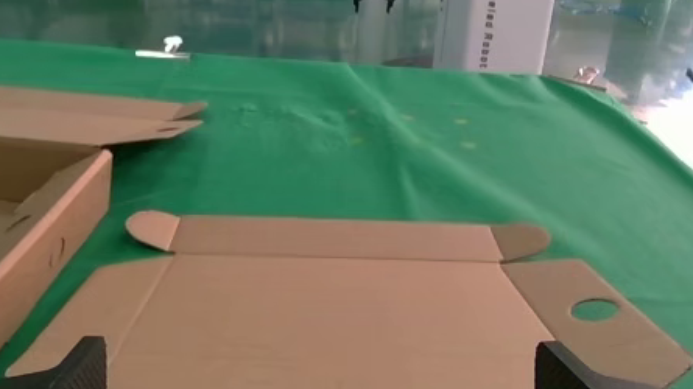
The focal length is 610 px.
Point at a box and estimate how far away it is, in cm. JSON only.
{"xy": [388, 332], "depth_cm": 32.8}
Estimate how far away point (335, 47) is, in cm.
312.1
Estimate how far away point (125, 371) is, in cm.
28.7
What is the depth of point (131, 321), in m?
0.334
